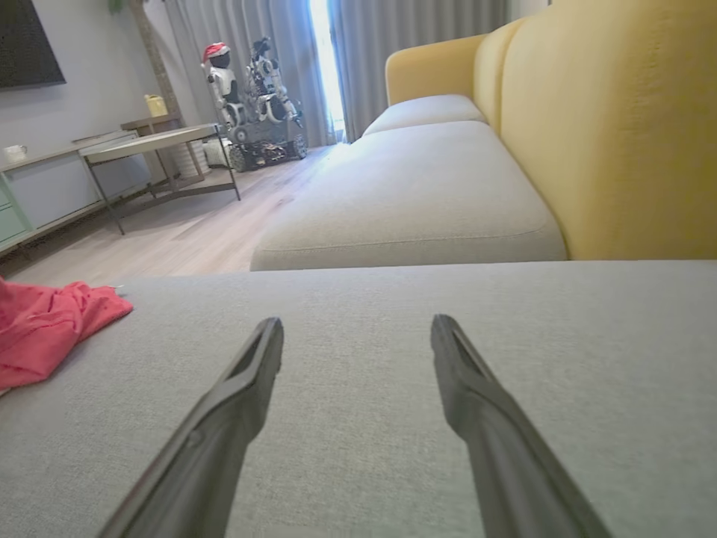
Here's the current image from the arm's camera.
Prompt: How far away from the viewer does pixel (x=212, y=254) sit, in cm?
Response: 165.7 cm, roughly.

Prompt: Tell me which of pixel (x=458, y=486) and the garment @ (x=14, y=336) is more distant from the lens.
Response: I think the garment @ (x=14, y=336).

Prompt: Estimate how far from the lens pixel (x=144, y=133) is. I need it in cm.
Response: About 278.0 cm.

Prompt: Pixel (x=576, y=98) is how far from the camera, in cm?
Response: 59.8 cm, roughly.

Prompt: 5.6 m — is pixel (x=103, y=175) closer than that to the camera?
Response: Yes

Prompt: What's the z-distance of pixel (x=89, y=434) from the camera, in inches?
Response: 10.6 in or so.

